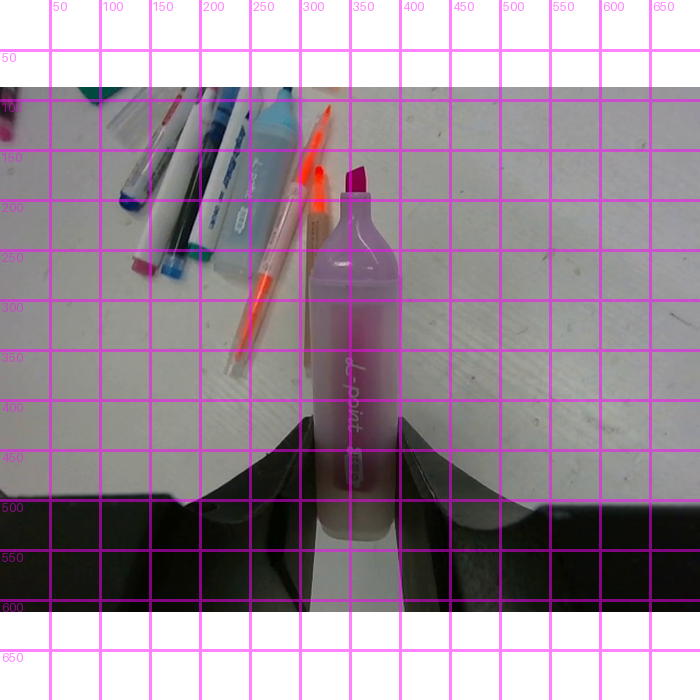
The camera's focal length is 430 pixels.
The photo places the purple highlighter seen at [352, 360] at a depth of 11.0 centimeters.
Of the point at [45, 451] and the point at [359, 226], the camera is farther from the point at [45, 451].
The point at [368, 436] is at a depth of 11.7 centimeters.
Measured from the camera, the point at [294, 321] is 21.7 centimeters away.
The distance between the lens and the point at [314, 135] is 21.6 centimeters.
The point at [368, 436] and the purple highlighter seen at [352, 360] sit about 2.2 centimeters from each other.
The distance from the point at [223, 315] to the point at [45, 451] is 12.7 centimeters.
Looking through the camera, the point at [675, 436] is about 18.7 centimeters away.
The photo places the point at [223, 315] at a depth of 22.3 centimeters.
